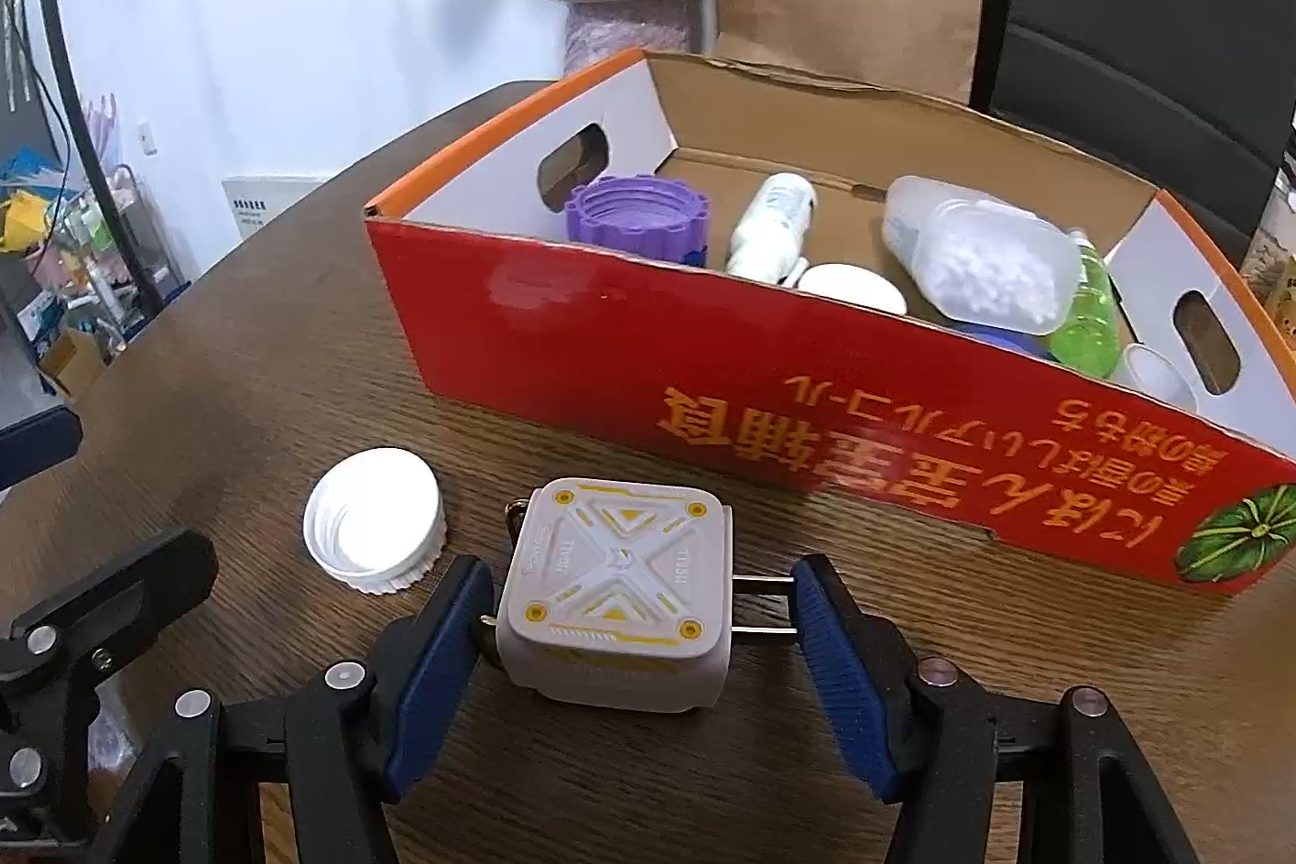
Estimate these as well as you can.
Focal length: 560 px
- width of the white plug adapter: 4.1 centimetres
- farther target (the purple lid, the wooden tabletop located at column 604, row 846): The purple lid
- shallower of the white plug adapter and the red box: The white plug adapter
